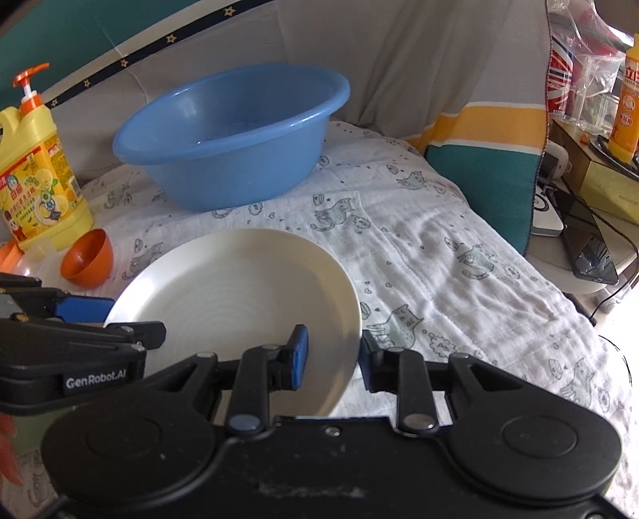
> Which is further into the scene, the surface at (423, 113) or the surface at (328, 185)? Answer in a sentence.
Comparing the surface at (423, 113) with the surface at (328, 185), the object at greater depth is the surface at (423, 113).
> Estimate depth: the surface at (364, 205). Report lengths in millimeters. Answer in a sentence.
Looking through the camera, the surface at (364, 205) is about 276 millimeters away.
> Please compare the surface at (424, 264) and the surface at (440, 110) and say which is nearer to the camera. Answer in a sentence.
Comparing how far the surface at (424, 264) and the surface at (440, 110) are from the camera, the nearer is the surface at (424, 264).
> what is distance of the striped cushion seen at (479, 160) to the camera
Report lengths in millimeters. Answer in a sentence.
The z-distance from the camera to the striped cushion seen at (479, 160) is 317 millimeters.
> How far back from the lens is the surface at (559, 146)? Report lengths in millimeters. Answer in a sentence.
From the look of it, the surface at (559, 146) is 338 millimeters from the camera.
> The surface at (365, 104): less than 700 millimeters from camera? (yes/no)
Yes.
